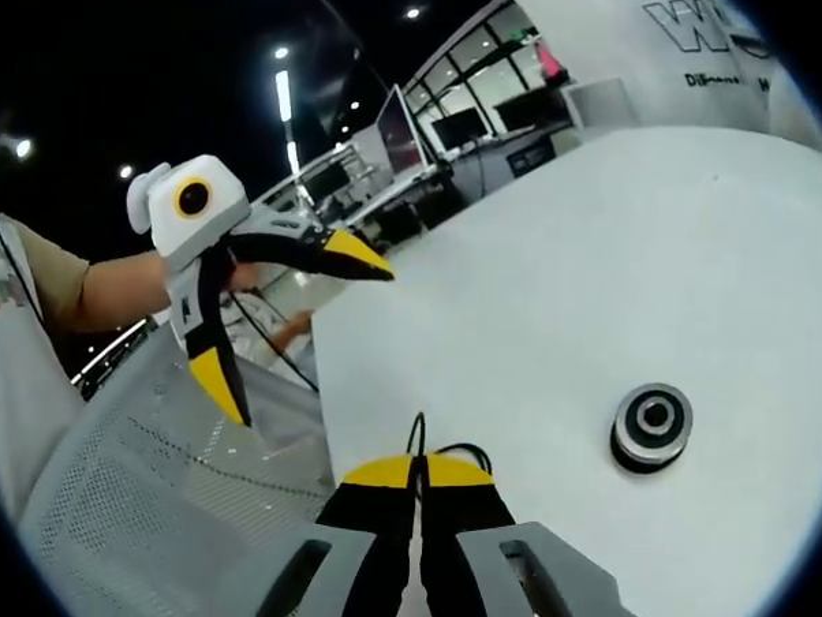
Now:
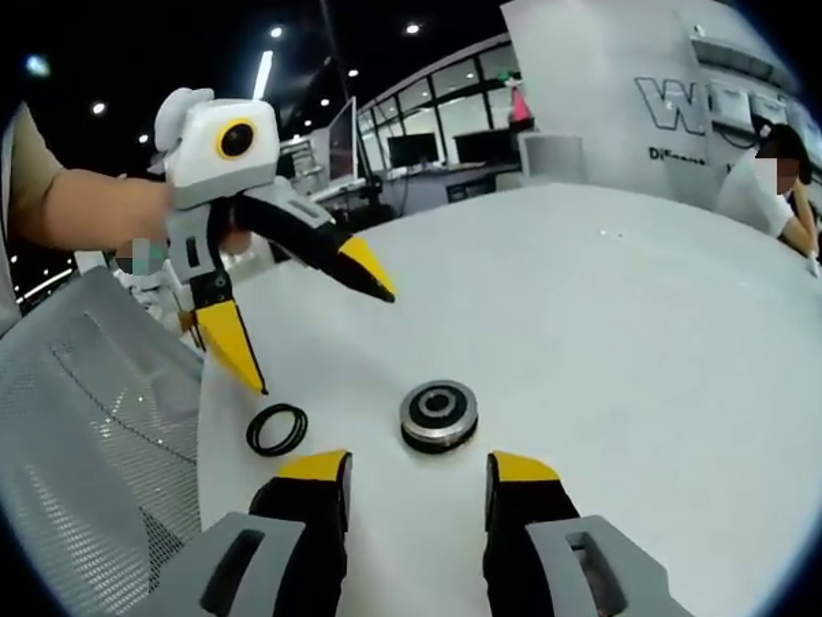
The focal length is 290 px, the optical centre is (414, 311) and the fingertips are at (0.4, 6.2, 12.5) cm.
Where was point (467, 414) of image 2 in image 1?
[684, 429]
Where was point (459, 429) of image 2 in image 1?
[676, 448]
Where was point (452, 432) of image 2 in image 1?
[670, 452]
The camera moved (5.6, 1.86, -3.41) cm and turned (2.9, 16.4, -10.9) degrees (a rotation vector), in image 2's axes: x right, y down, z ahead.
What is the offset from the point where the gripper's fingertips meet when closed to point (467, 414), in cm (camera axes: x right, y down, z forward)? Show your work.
In image 1: (684, 429)
Lens distortion: too large to triangulate
Depth by eye: about 14.0 cm
Right of the camera: about 2.7 cm
Down from the camera: about 5.3 cm
Offset = (right, down, depth) - fingertips = (2.7, 5.3, 14.0) - (0.4, 6.2, 12.5) = (2.3, -0.9, 1.5) cm
Is that point where the fingertips would close? maybe
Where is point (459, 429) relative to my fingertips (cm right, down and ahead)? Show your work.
In image 1: (676, 448)
Lens distortion: too large to triangulate
Depth by eye: about 13.4 cm
Right of the camera: about 2.3 cm
Down from the camera: about 5.9 cm
Offset = (right, down, depth) - fingertips = (2.3, 5.9, 13.4) - (0.4, 6.2, 12.5) = (1.9, -0.3, 0.9) cm
Is that point where the fingertips would close? maybe
